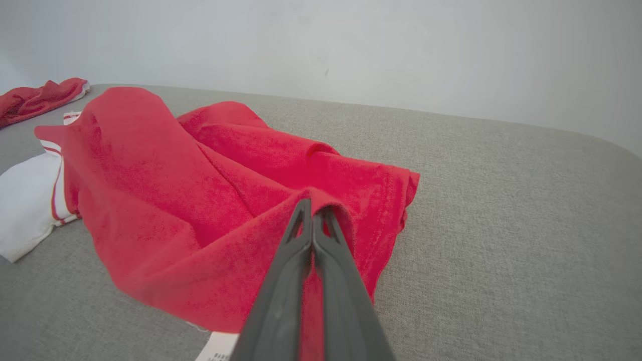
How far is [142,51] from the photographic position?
0.61 meters

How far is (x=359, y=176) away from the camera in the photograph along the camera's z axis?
0.20 m

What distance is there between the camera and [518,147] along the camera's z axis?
0.30 meters

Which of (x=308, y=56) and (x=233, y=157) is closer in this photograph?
(x=233, y=157)

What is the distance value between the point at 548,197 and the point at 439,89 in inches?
13.22

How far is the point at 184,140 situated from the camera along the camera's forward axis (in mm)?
221

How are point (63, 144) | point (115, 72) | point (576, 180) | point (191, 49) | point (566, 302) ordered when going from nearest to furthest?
point (566, 302), point (63, 144), point (576, 180), point (191, 49), point (115, 72)

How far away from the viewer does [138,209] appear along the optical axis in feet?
0.64

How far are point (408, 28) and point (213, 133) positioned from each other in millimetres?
402

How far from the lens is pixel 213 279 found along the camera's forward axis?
0.478 feet

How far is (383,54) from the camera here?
0.47m

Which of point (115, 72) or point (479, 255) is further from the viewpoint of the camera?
point (115, 72)

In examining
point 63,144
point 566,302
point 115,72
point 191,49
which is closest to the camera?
point 566,302

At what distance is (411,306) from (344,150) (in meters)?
0.18

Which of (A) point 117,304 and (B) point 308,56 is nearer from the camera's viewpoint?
(A) point 117,304

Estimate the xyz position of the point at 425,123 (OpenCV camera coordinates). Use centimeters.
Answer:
(14.2, -10.5, 33.7)

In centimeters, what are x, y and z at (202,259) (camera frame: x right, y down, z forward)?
(-7.1, 3.6, 14.4)

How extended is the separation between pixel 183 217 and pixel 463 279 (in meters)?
0.21

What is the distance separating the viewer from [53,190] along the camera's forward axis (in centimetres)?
21.1

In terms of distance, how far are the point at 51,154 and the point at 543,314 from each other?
1.404 ft

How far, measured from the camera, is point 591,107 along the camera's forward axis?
0.43 m

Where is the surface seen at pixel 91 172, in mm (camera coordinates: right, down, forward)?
(-205, -23, 211)

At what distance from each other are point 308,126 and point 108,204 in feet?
0.73
